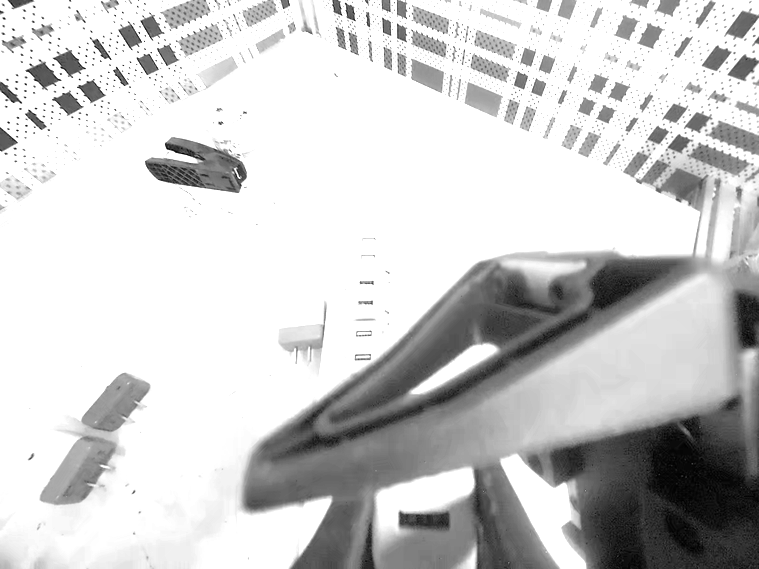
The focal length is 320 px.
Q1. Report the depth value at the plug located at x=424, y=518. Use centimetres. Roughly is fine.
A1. 7 cm.

